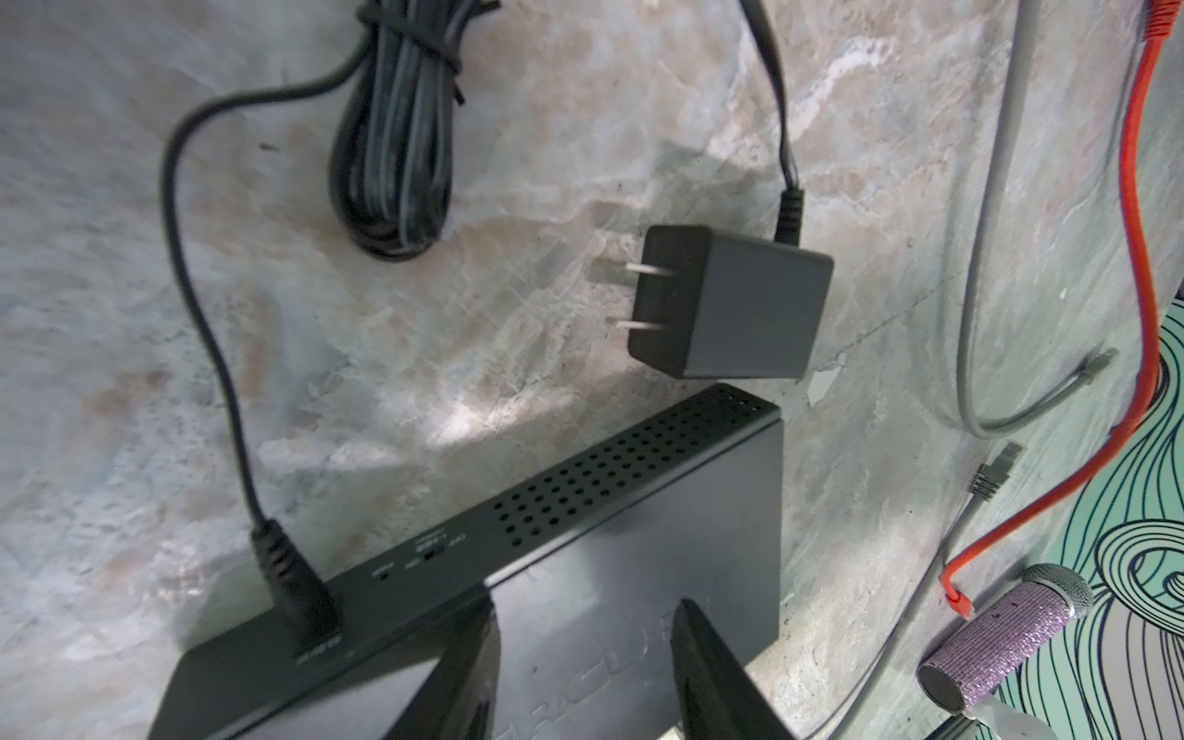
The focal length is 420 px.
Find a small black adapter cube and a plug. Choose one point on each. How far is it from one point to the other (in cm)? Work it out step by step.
Small black adapter cube: at (737, 301), depth ~ 10.4 cm
Plug: at (301, 597), depth ~ 8.2 cm
Gap in the image plane ~ 11.1 cm
Depth gap = 10.4 - 8.2 = 2.2 cm
Straight-line distance = sqrt(gap in the image plane**2 + depth gap**2) = sqrt(11.1**2 + 2.2**2) = 11.3 cm
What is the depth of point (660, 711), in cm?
13.8
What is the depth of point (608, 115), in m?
0.100
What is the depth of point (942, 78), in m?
0.155
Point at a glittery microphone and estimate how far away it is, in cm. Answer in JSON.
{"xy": [968, 666], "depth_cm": 35.3}
